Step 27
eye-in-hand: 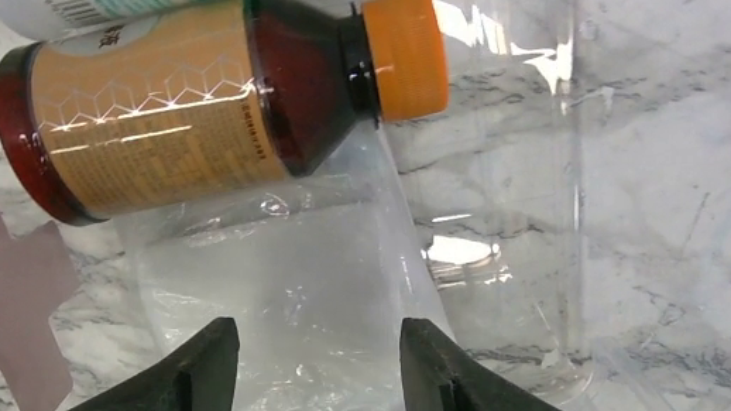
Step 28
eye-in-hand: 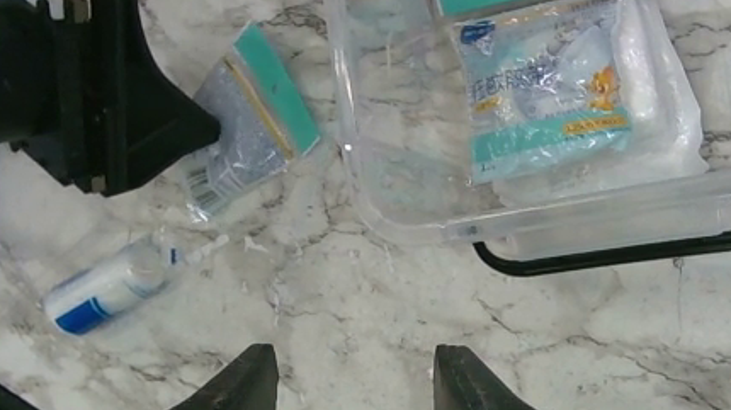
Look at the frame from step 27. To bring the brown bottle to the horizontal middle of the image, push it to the right.
